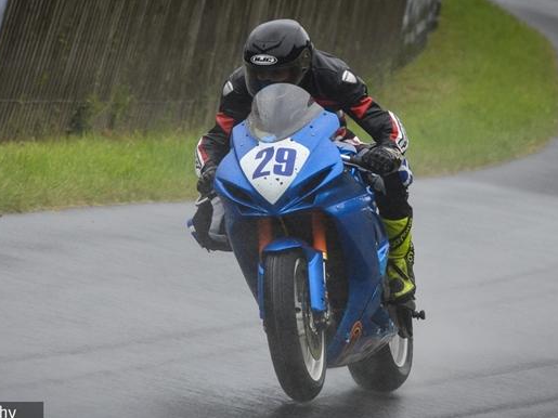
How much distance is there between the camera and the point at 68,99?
109ft

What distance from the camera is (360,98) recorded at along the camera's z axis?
13.3 m

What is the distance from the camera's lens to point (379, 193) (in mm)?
13223

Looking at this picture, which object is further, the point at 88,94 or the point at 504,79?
the point at 504,79

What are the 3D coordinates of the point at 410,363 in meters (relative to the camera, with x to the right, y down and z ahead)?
(0.62, 0.73, 14.70)

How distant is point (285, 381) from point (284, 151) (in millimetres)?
905

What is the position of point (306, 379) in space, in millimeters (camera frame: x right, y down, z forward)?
(105, 660, 12001)

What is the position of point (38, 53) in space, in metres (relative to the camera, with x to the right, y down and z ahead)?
(-2.47, -1.60, 31.87)

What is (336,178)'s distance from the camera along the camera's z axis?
39.8 feet

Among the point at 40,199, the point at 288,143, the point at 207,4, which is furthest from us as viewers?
the point at 207,4

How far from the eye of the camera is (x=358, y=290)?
12.7 m

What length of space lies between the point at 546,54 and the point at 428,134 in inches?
821

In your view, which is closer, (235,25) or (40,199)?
(40,199)

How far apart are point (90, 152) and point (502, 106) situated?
68.1ft

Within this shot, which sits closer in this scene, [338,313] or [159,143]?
[338,313]

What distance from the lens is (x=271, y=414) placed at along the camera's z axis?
41.1 feet

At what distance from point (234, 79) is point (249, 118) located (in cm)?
81

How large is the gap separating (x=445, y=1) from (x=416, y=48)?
1238 centimetres

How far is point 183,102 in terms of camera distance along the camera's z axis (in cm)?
3756

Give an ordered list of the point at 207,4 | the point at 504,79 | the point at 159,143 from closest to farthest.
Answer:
1. the point at 159,143
2. the point at 207,4
3. the point at 504,79

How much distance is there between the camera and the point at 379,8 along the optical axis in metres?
51.4

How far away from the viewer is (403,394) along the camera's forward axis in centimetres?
1427

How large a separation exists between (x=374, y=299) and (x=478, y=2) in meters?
61.4
